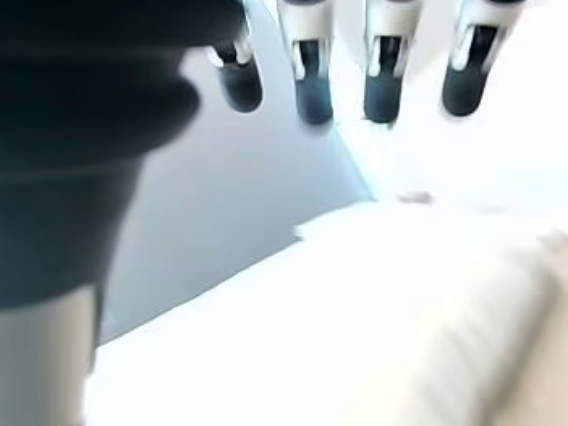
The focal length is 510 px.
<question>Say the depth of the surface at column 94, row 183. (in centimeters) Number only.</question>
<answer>6.1</answer>
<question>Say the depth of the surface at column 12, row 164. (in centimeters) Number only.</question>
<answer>5.5</answer>
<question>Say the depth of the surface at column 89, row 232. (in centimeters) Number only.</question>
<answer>6.4</answer>
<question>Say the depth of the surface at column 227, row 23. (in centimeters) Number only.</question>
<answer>6.4</answer>
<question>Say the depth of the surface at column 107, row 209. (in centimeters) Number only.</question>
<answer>6.4</answer>
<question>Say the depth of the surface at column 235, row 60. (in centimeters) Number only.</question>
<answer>16.8</answer>
